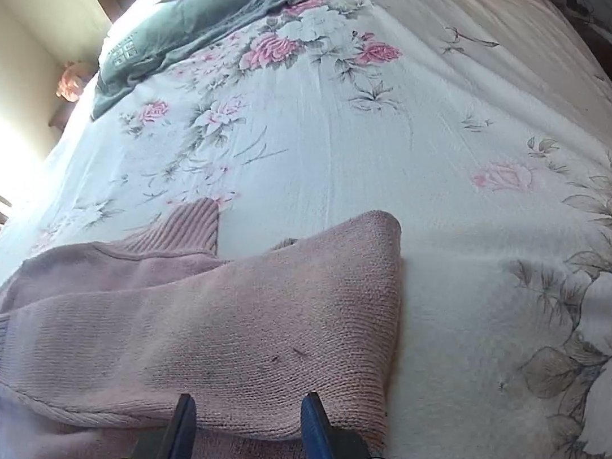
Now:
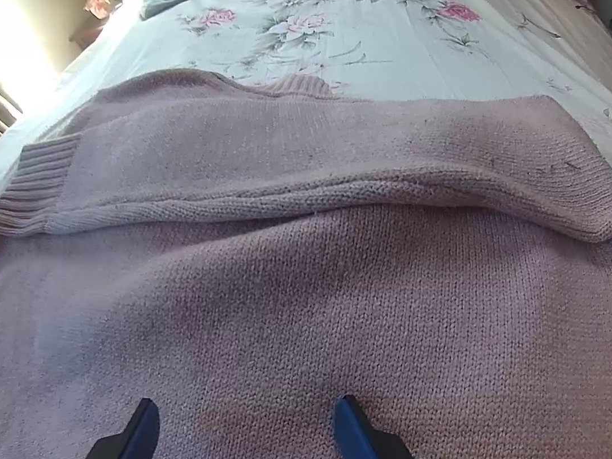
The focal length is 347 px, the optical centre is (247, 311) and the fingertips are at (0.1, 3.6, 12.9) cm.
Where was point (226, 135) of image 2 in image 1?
[74, 341]
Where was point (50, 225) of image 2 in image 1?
out of view
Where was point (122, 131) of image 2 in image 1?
[27, 322]
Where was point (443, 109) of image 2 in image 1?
[214, 294]
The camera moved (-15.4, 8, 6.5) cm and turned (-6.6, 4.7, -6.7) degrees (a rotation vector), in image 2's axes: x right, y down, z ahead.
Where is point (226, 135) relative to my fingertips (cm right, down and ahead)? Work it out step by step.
In image 1: (74, 341)
Lens distortion: too large to triangulate
Estimated depth ~ 18.1 cm
Right of the camera ~ -1.2 cm
Down from the camera ~ -10.1 cm
Offset = (right, down, depth) - fingertips = (-1.2, -10.1, 18.1) - (0.1, 3.6, 12.9) = (-1.3, -13.7, 5.2) cm
Would the fingertips close on that exact spot? no
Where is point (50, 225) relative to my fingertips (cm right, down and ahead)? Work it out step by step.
In image 1: out of view, so can't triangulate
Estimated depth ~ 21.1 cm
Right of the camera ~ -13.9 cm
Down from the camera ~ -6.1 cm
Offset = (right, down, depth) - fingertips = (-13.9, -6.1, 21.1) - (0.1, 3.6, 12.9) = (-14.0, -9.7, 8.2) cm
Would the fingertips close on that exact spot? no
